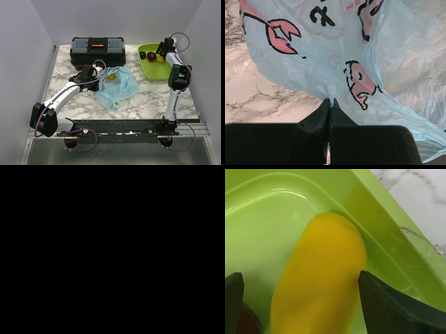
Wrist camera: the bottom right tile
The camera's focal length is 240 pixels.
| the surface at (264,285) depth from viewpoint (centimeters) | 20.8 |
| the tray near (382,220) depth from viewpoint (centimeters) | 15.0 |
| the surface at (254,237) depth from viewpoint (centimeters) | 21.0 |
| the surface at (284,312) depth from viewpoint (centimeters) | 14.7 |
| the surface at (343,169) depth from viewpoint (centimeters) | 14.4 |
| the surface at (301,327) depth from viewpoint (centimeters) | 13.9 |
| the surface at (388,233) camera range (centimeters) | 15.4 |
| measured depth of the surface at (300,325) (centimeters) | 14.0 |
